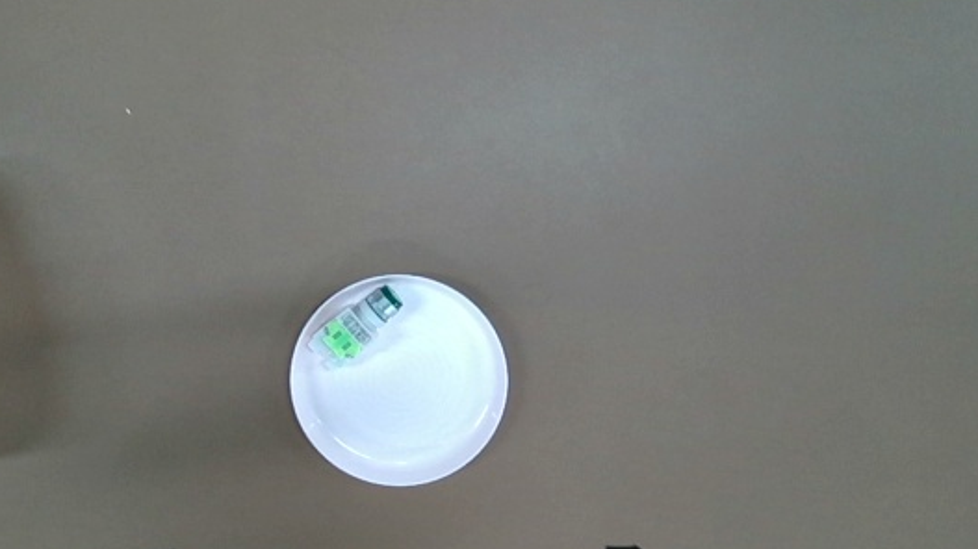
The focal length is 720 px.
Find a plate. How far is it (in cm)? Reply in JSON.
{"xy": [401, 418], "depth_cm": 63.0}
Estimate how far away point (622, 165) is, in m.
0.602
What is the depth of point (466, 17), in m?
0.584
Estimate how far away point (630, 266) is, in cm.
61.4
